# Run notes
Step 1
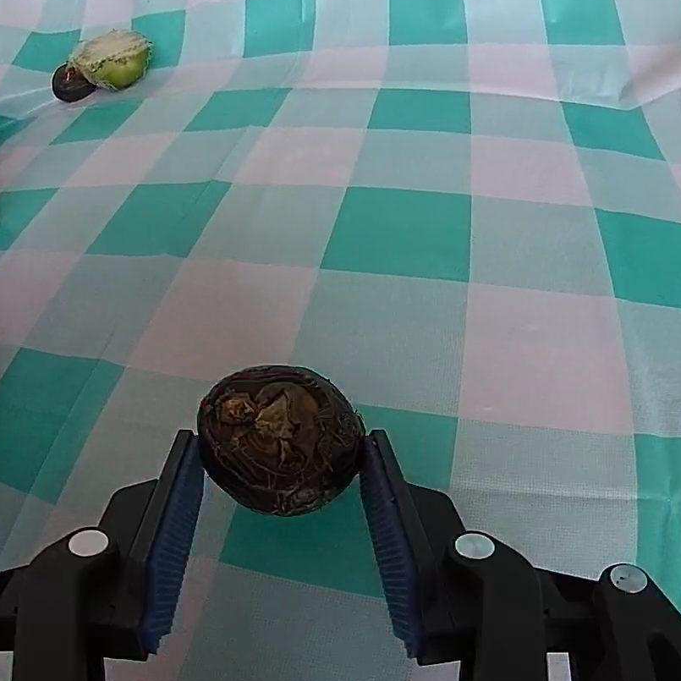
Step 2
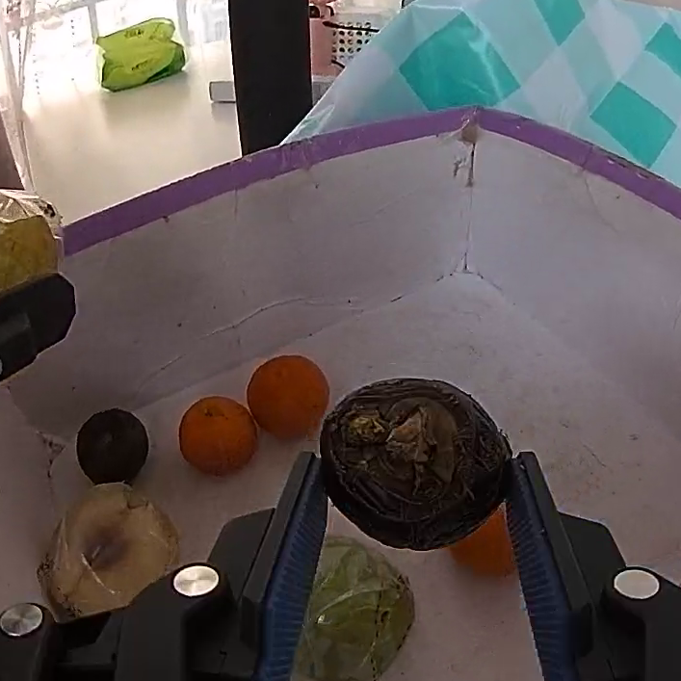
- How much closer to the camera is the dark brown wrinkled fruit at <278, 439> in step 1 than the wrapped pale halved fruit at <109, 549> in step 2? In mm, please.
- 96 mm
